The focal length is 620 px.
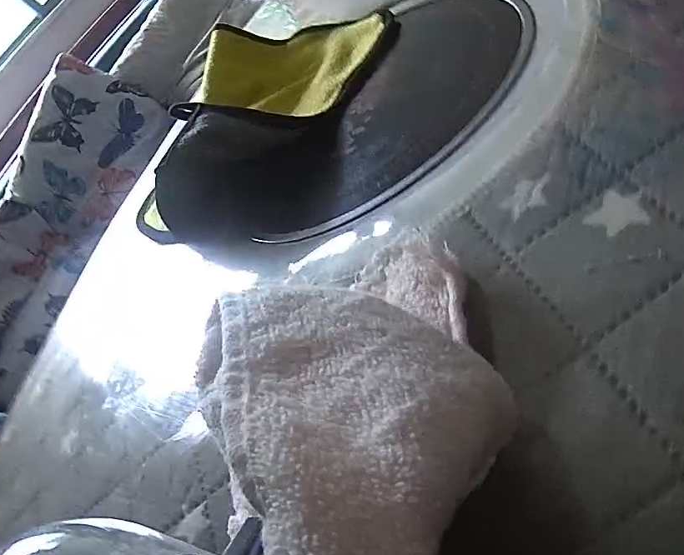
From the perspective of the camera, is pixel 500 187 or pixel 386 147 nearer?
pixel 500 187

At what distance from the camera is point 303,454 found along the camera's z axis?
11.9 cm

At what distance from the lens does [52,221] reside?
67.64 inches

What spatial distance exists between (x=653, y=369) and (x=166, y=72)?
6.937ft

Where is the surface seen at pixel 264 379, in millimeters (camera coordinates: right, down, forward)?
(-18, 24, 144)

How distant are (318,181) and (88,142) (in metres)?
1.698

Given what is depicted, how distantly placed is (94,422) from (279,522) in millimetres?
311

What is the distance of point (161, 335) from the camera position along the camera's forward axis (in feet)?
1.231

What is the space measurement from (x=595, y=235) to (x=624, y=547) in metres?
0.110

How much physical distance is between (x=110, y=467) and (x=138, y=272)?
187 millimetres

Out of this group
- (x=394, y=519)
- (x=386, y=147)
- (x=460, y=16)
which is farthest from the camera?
(x=460, y=16)

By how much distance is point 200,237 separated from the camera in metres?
0.424

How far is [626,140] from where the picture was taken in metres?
0.223

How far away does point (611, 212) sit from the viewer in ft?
0.681

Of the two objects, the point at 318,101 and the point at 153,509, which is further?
the point at 318,101

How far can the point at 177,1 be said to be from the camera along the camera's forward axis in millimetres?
2104

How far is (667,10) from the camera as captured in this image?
0.834 feet

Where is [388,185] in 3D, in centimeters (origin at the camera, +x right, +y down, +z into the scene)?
(2.4, -4.8, 31.8)

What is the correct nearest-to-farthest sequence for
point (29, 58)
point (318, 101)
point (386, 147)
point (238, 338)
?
point (238, 338) < point (386, 147) < point (318, 101) < point (29, 58)

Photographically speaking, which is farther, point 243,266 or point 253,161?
point 253,161

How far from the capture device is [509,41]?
33.3 centimetres

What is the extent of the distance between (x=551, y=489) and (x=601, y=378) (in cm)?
3.7

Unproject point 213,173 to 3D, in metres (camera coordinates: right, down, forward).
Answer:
(-0.086, -0.072, 0.413)
